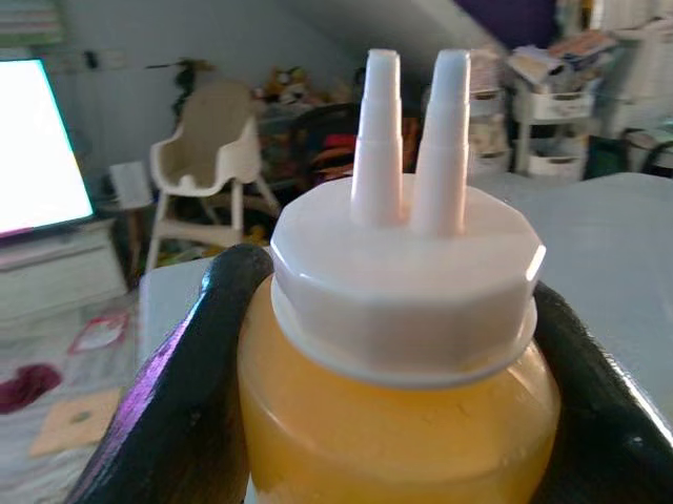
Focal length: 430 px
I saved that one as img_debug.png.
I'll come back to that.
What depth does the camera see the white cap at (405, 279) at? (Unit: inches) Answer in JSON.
{"value_in": 2.4}
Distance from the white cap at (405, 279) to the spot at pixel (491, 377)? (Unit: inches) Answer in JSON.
{"value_in": 0.7}
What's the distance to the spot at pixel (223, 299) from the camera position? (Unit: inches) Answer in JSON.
{"value_in": 2.7}
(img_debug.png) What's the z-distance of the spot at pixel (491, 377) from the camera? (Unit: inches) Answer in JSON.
{"value_in": 2.4}
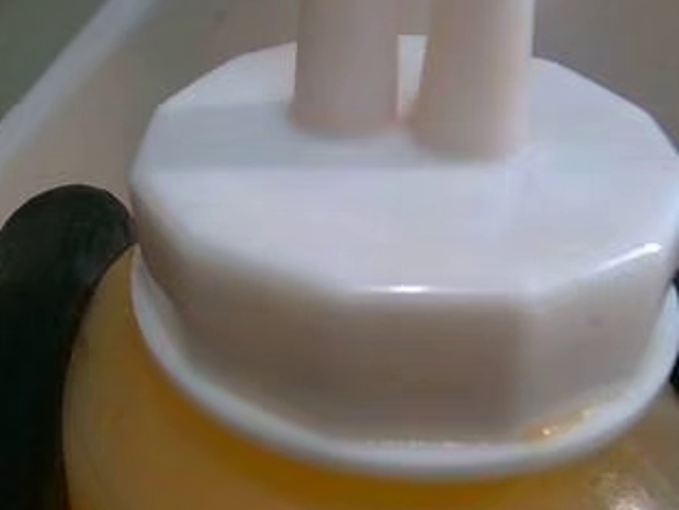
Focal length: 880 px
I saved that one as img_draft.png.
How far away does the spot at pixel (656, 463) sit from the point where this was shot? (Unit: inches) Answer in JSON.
{"value_in": 2.4}
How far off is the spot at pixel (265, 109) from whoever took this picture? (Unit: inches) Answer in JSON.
{"value_in": 2.4}
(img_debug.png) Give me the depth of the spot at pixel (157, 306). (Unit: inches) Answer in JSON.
{"value_in": 16.2}
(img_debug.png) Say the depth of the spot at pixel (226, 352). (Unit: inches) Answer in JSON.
{"value_in": 2.4}
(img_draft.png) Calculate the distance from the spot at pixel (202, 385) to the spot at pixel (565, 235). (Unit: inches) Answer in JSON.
{"value_in": 1.0}
